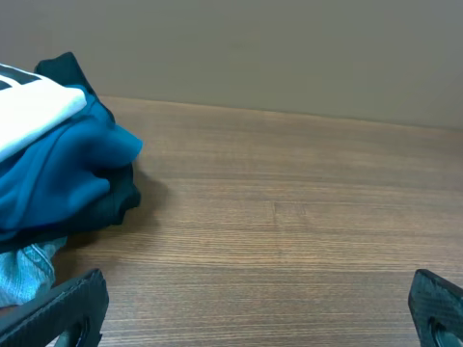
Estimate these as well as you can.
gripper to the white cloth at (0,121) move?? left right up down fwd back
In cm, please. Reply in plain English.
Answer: You'd move 19.3 centimetres to the left, 0.6 centimetres up and 15.2 centimetres forward.
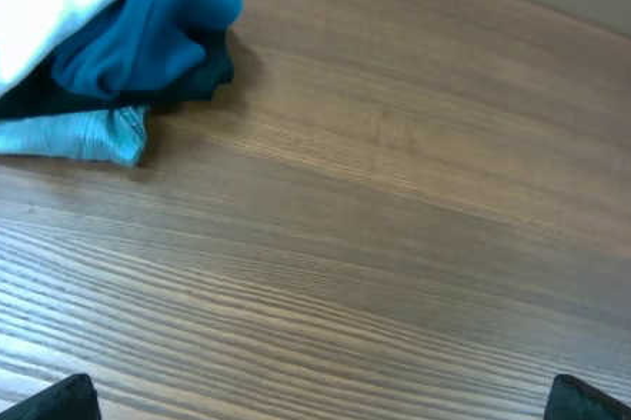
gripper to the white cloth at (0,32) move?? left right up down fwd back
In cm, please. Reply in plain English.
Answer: You'd move 19.7 centimetres to the left, 6.0 centimetres up and 23.1 centimetres forward.
